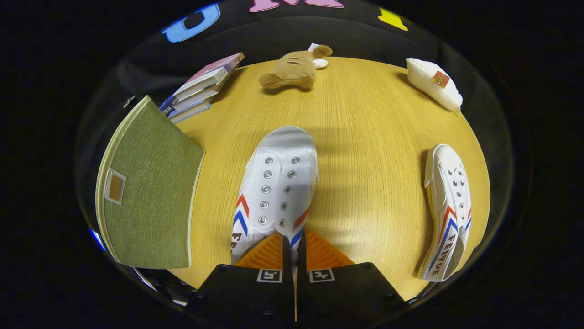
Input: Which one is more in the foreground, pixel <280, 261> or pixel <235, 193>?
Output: Pixel <280, 261> is the nearer one.
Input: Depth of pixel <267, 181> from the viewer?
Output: About 14.6 centimetres from the camera.
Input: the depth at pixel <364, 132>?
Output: Its depth is about 21.6 centimetres.
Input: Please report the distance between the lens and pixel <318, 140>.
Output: Maybe 22.3 centimetres.
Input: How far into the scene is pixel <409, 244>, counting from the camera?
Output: Close to 12.9 centimetres.
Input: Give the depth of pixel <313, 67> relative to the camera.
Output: Roughly 28.3 centimetres from the viewpoint.
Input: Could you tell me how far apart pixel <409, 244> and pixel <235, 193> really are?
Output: It comes to 26.1 centimetres.
